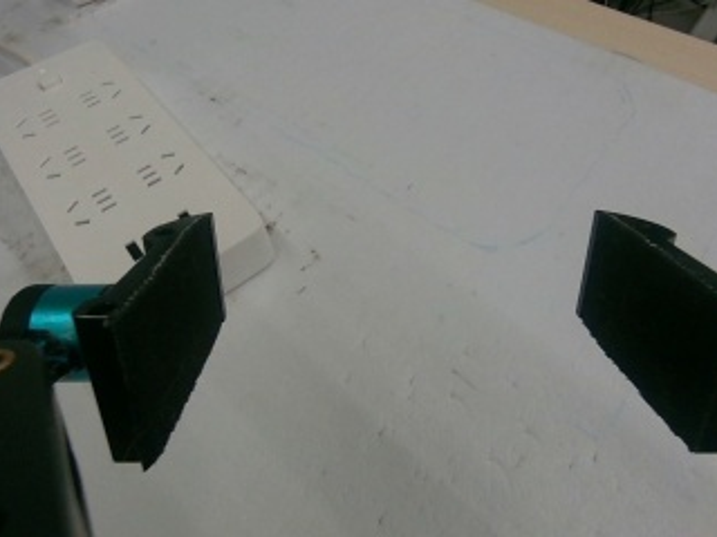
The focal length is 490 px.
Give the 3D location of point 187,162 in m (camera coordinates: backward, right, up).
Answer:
(-0.258, -0.091, 0.056)

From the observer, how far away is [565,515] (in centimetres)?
18.3

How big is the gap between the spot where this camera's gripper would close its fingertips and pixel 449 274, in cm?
13.8

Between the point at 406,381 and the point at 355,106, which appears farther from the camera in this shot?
the point at 355,106

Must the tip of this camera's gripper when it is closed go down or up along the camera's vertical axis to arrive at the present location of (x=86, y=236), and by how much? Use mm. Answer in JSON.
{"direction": "up", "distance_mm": 22}

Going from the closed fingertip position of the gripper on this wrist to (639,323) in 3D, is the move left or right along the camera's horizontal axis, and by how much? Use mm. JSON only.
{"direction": "right", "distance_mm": 44}

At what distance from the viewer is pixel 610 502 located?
7.28 inches

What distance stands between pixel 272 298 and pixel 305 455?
78 millimetres

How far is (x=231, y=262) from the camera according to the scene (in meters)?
0.232

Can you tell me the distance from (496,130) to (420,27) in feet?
0.408

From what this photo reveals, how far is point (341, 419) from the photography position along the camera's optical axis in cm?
20.8

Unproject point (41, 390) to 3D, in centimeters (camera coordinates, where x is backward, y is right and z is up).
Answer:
(-6.1, -4.0, -1.5)

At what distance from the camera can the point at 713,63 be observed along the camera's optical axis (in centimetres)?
33.7

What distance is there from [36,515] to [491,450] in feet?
0.596

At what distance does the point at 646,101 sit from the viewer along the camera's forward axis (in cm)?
30.8

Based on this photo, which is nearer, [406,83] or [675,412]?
[675,412]

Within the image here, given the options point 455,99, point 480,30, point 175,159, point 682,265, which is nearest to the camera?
point 682,265

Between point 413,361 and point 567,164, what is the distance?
0.504 feet

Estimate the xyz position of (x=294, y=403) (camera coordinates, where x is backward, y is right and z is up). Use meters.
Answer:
(-0.214, -0.028, -0.059)

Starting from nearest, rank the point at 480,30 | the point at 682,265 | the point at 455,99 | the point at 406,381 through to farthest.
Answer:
the point at 682,265 < the point at 406,381 < the point at 455,99 < the point at 480,30

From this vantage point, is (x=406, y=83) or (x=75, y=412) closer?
(x=75, y=412)

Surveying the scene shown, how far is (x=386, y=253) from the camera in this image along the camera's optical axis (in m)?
0.255

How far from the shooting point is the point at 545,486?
0.189 m

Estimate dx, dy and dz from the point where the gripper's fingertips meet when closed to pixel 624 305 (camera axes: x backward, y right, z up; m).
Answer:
(0.017, 0.043, -0.001)

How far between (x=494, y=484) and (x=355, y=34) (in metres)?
0.321

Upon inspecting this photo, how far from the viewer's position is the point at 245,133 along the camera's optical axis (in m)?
0.312

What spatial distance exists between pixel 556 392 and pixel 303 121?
0.718 ft
